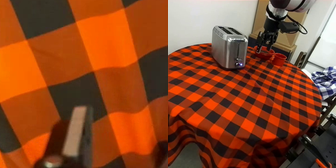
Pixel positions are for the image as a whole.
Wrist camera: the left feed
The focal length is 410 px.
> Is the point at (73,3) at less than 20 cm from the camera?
No
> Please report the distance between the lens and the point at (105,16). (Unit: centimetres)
28.5 cm
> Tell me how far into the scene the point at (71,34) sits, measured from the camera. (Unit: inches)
11.6 in
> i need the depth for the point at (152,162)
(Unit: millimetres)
328 mm
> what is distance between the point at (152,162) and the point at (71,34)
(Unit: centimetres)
12.4 cm
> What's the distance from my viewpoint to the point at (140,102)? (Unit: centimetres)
30.6 cm
